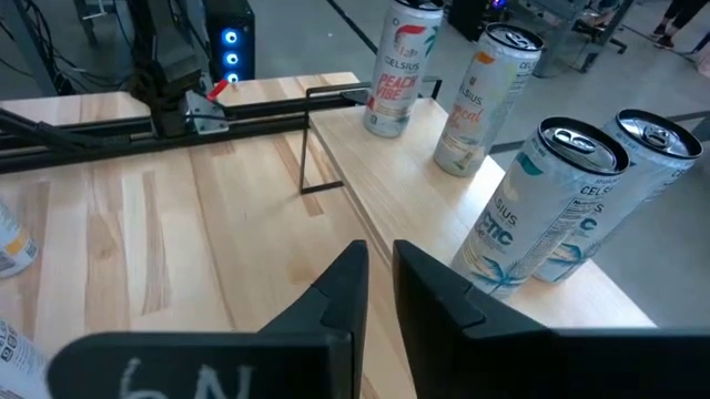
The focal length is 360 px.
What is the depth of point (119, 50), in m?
2.28
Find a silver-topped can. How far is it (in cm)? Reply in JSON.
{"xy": [570, 164], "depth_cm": 20.2}
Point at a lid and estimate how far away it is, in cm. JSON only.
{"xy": [580, 144], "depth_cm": 21.6}
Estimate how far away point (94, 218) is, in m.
0.48
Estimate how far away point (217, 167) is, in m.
0.58
